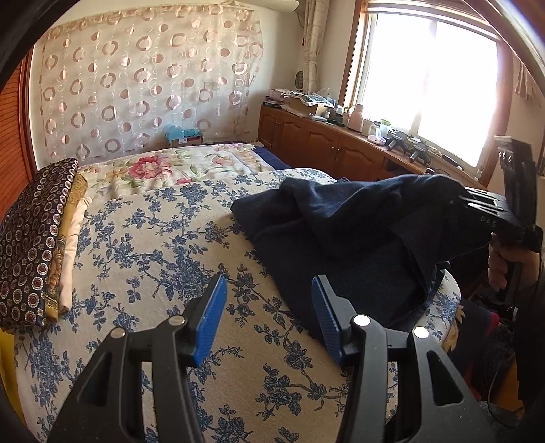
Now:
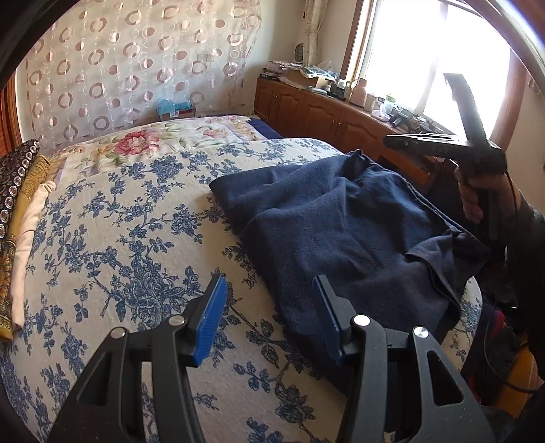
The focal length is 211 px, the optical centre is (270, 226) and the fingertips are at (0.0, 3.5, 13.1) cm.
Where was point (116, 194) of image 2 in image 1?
[155, 212]
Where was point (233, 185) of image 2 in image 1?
[249, 208]
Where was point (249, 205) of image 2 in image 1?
[261, 222]
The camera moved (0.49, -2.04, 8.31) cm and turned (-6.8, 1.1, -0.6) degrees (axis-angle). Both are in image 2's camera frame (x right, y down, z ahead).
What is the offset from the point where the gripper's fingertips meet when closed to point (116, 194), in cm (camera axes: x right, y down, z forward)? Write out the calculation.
In image 1: (155, 212)
Lens distortion: too large to triangulate
Depth ≈ 21.8 cm
Right of the camera ≈ -20.1 cm
Down from the camera ≈ -4.2 cm
Offset = (right, down, depth) - fingertips = (-20.1, -4.2, 21.8) - (0.0, 3.5, 13.1) = (-20.1, -7.7, 8.7) cm
Is that point where the fingertips would close? no
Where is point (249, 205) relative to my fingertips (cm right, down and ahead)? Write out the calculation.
In image 1: (261, 222)
Lens distortion: small
Corrected for the turn = (261, 222) rotated by (6.8, -1.1, 0.6) degrees = (257, 197)
Parallax in x = 257 - 249 = 8 px, too small to triangulate
Depth ≈ 21.1 cm
Right of the camera = (x - centre x) × depth / focal length = (249 - 270) × 21.1 / 211 = -2.1 cm
Down from the camera = (y - centre y) × depth / focal length = (205 - 226) × 21.1 / 211 = -2.1 cm
Offset = (right, down, depth) - fingertips = (-2.1, -2.1, 21.1) - (0.0, 3.5, 13.1) = (-2.1, -5.6, 8.0) cm
Is that point where the fingertips would close? no
